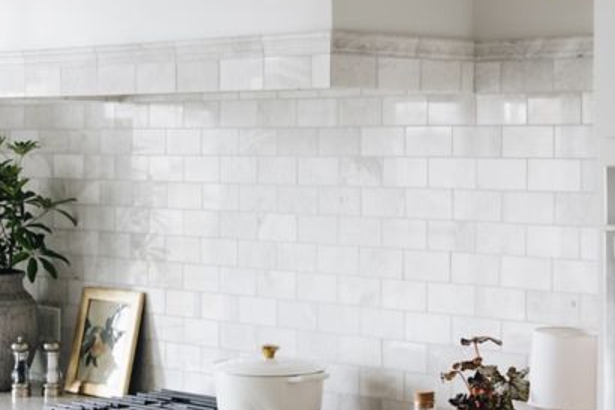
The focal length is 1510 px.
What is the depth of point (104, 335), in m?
4.559
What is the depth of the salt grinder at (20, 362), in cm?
447.3
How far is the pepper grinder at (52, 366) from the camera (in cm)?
448.4
